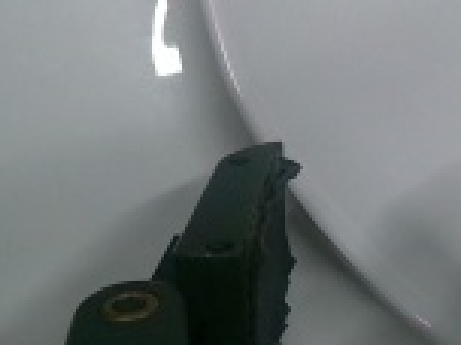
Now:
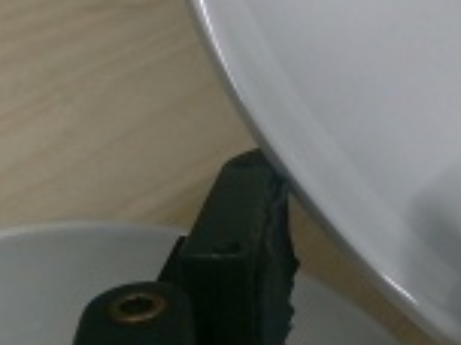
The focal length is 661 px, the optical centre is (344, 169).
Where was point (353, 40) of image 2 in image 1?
out of view
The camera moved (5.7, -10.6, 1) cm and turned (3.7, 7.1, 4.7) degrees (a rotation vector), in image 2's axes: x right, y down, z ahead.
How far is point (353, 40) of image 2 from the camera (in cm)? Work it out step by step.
Match in image 1: out of view, so can't triangulate
Depth by eye ≈ 12.2 cm
